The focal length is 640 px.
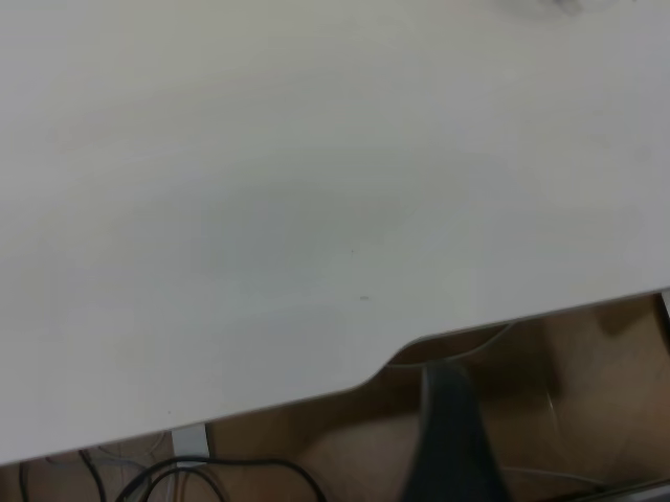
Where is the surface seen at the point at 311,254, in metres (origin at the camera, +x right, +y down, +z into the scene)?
(-0.023, -0.003, 0.484)

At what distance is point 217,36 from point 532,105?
26.6 centimetres

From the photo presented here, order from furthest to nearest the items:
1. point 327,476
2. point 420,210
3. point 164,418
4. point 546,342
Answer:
1. point 546,342
2. point 327,476
3. point 420,210
4. point 164,418

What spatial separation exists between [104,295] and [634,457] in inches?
46.72

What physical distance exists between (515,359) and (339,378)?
98.0cm

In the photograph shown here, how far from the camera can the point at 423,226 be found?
0.491 metres

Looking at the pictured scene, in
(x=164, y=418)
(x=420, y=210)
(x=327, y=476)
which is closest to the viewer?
(x=164, y=418)

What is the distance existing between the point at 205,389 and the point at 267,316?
67mm

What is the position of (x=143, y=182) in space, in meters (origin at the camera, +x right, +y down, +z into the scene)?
(-0.154, -0.059, 0.501)

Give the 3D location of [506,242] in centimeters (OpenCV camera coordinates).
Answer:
(12.4, -1.3, 48.7)

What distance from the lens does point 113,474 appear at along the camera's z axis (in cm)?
126.4

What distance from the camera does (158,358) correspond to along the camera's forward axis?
46.1cm

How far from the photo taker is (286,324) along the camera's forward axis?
468 mm

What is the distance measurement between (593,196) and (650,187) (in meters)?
0.046

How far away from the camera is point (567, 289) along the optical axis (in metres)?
0.476

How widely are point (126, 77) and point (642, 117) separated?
0.419 metres

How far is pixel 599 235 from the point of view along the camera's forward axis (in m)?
0.490

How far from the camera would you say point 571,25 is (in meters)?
0.545

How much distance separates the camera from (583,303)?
473 mm

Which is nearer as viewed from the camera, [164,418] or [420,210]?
[164,418]

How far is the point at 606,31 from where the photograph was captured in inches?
21.40

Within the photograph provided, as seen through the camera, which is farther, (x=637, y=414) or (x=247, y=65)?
(x=637, y=414)

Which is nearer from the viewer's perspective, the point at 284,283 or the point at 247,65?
the point at 284,283
